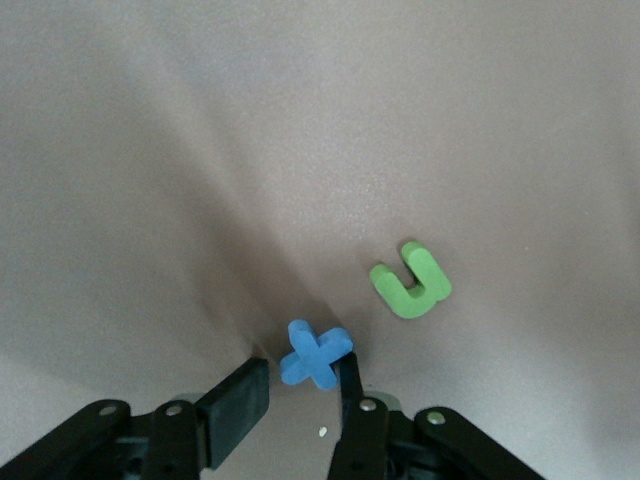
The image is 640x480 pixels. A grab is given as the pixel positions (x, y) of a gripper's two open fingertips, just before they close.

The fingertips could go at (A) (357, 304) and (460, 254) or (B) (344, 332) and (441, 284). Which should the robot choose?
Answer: A

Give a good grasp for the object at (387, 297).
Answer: [[359, 315], [460, 245]]

